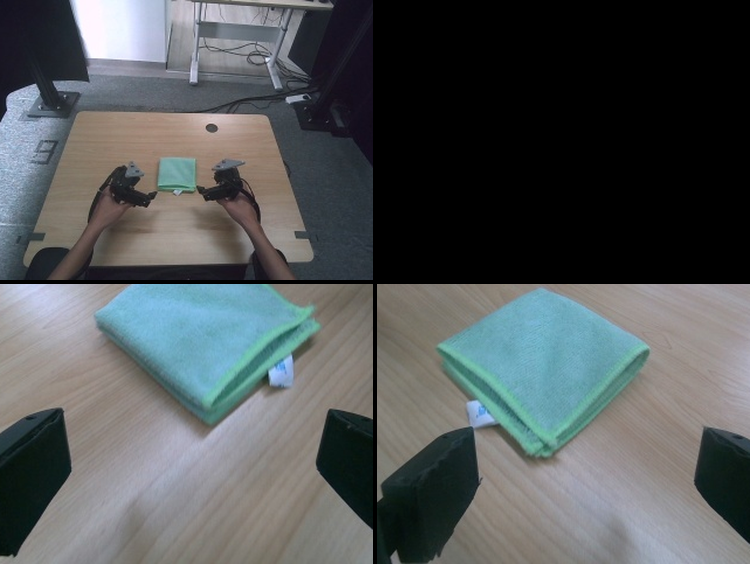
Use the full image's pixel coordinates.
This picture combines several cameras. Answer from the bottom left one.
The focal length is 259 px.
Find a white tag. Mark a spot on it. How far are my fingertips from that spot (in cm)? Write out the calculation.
Where the fingertips would meet: pixel (200, 426), depth ≈ 11.2 cm
White tag: pixel (280, 373), depth ≈ 17.6 cm
Ahead = object depth - fingertip depth = 17.6 - 11.2 = 6.4 cm
Right of the fingertips ≈ 6.1 cm
Down from the fingertips ≈ -3.5 cm
Total distance = √(ahead² + right² + down²) = √(6.4² + 6.1² + (-3.5)²) = 9.5 cm
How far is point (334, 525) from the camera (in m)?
0.141
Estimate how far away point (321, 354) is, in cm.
19.5
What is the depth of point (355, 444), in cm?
7.2
